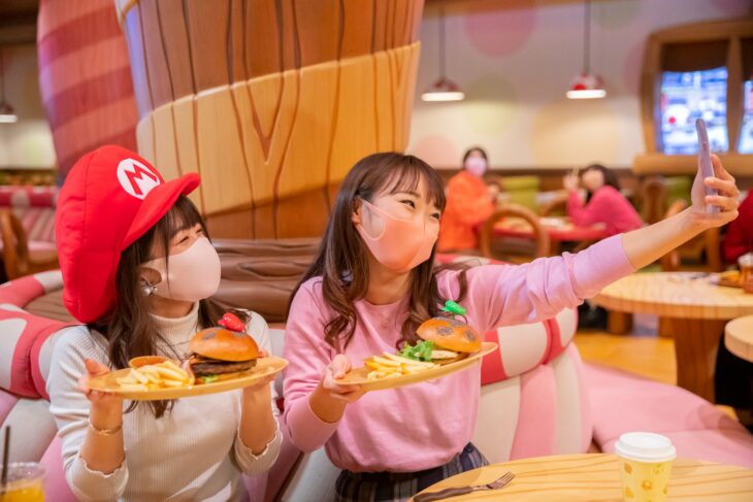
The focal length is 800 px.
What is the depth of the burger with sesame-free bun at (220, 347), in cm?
128.7
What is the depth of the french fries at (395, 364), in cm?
136.0
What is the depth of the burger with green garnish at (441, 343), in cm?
144.0
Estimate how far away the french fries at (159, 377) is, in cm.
121.6
